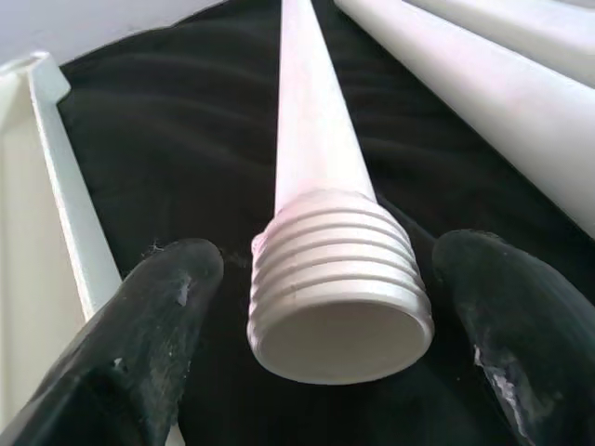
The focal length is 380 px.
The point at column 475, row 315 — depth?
7.6 cm
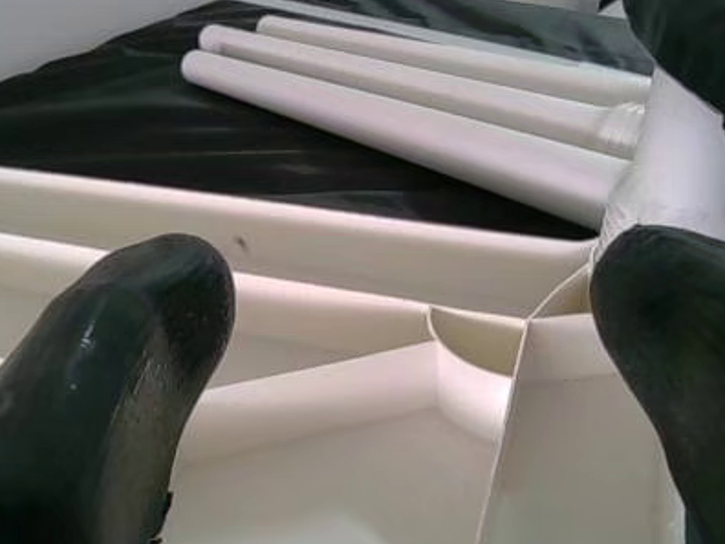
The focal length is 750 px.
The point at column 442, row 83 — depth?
43.6 cm
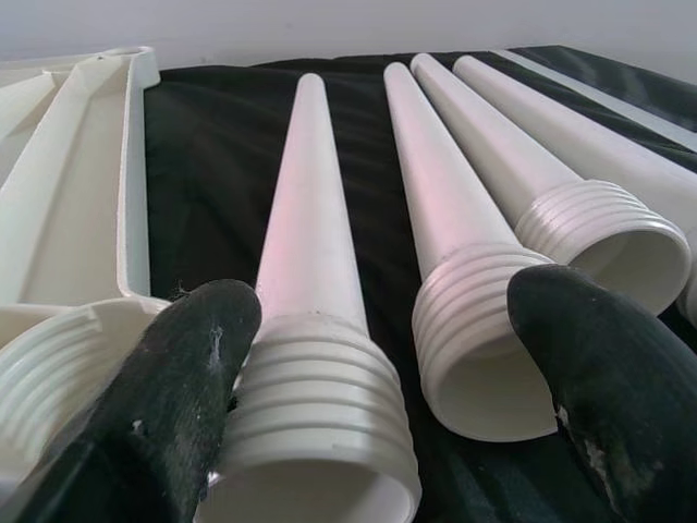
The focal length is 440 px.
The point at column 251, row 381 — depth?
8.9 cm
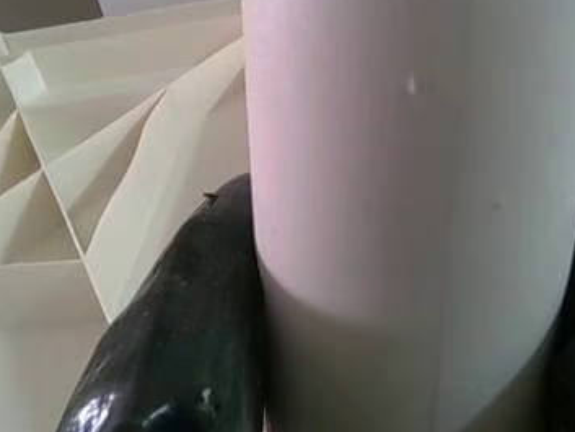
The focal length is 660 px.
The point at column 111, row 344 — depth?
6.4 cm
